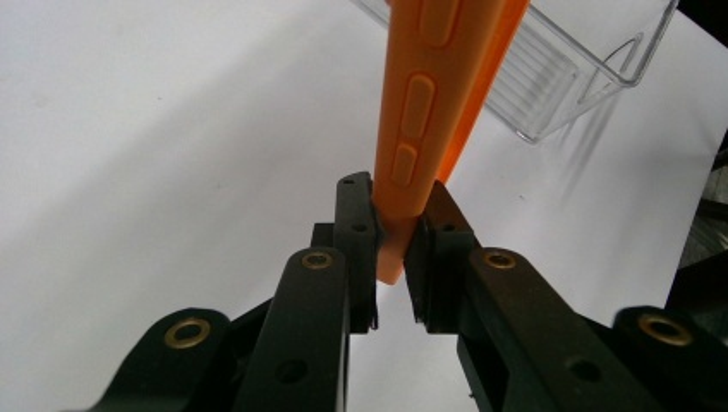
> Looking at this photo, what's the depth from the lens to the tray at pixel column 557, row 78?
~279 mm
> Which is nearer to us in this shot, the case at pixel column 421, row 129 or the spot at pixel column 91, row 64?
the case at pixel column 421, row 129
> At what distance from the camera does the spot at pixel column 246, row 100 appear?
~214 mm
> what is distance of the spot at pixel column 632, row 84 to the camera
~189 mm
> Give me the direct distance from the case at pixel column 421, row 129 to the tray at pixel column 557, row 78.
~261 mm
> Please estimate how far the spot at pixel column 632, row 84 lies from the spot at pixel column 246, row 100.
~206 mm
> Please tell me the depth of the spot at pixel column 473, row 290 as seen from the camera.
~75 mm
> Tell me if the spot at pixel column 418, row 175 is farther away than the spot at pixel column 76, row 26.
nope
